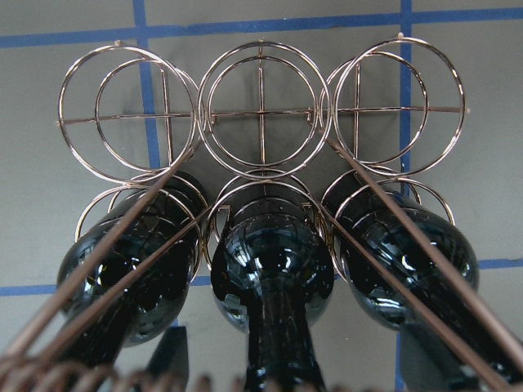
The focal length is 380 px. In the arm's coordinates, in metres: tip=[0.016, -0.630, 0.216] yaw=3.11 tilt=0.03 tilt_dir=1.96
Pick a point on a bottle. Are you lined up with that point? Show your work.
Bottle: pixel (271, 271)
Going straight down, the gripper lands at: (272, 223)
Error right in the picture ≈ -0.008 m
Error up in the picture ≈ 0.016 m (as if seen from straight overhead; perspective puts the point's pixel below the landing spot)
Picture right, in the arm's axes = (cos(yaw), sin(yaw)) = (cos(3.11), sin(3.11)) = (-1.000, 0.032)
Picture up, in the arm's axes = (-sin(yaw), cos(yaw)) = (-0.032, -1.000)
Move = error right * picture right + error up * picture up = -0.008 * (-1.000, 0.032) + 0.016 * (-0.032, -1.000) = (0.007, -0.016) m
Goal = tip + move = (0.016, -0.630) + (0.007, -0.016) = (0.023, -0.646) m
Length of the move = sqrt(0.007^2 + (-0.016)^2) = 0.017 m
Lined up (within 0.02 m)? 0.017 < 0.02, so yes
